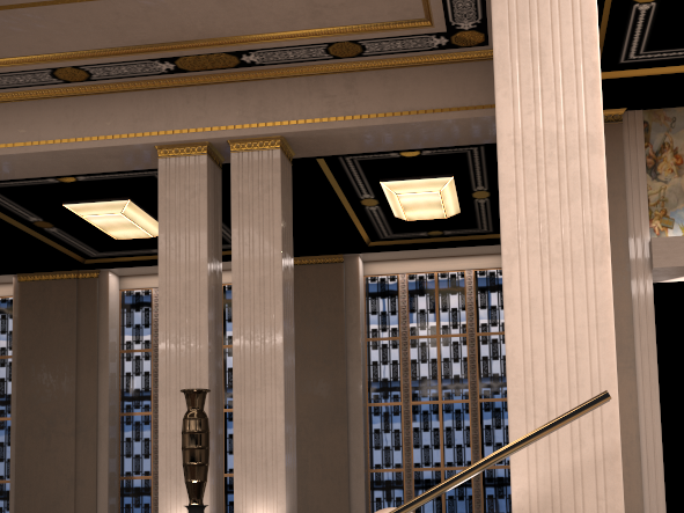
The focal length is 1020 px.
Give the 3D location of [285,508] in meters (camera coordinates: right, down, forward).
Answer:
(-0.74, 3.27, 12.99)

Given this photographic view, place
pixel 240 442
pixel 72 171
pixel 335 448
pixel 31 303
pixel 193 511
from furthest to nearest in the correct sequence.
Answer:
pixel 31 303 → pixel 335 448 → pixel 72 171 → pixel 240 442 → pixel 193 511

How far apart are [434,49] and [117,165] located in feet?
16.1

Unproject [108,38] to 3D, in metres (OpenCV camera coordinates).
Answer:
(-2.96, -2.73, 13.46)

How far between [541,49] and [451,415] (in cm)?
1395

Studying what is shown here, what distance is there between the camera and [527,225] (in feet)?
22.1

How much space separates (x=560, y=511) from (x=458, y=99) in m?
8.26

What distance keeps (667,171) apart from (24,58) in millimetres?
8496

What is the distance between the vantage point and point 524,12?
7095 mm

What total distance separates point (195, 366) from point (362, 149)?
3887 mm

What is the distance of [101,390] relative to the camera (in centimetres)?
2095

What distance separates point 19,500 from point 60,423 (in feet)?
5.90

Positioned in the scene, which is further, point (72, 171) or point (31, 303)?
point (31, 303)

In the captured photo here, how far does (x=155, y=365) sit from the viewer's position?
2146cm

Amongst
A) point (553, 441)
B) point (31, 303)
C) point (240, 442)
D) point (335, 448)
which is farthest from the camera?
point (31, 303)

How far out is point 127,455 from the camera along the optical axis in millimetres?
21130

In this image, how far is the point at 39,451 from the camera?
2079 centimetres

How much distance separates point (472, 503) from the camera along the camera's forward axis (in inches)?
775

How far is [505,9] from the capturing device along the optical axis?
7.12m

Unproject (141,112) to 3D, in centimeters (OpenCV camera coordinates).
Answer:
(-275, -195, 1444)

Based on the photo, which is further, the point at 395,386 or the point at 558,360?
the point at 395,386

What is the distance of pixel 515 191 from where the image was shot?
22.4ft

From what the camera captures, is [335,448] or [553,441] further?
[335,448]
